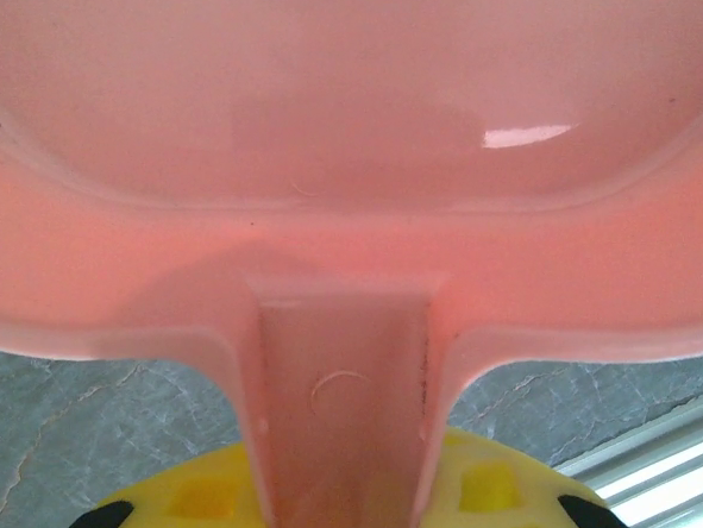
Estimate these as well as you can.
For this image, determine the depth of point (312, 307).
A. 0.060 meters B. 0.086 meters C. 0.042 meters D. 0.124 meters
A
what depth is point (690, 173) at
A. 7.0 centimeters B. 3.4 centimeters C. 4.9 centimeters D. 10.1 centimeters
A
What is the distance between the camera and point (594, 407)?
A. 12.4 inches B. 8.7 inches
A
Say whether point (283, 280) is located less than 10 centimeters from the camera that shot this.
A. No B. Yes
B
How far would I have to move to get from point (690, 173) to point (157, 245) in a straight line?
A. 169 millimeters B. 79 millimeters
B
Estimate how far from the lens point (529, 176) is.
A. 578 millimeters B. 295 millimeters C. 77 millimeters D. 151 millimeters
C
